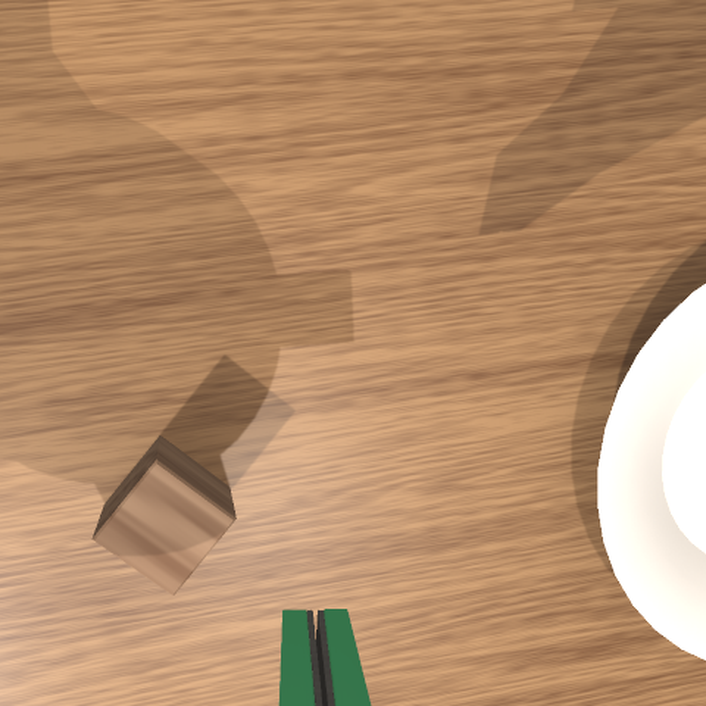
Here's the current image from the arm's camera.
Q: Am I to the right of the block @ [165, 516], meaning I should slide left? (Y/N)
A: Y
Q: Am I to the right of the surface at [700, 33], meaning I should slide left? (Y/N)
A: N
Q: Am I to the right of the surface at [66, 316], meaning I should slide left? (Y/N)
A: Y
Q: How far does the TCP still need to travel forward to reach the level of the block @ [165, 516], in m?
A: Estimated 0.059 meters.
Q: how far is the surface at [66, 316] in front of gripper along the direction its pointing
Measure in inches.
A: Around 4.0 inches forward.
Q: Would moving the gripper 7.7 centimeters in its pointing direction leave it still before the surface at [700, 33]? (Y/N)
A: Y
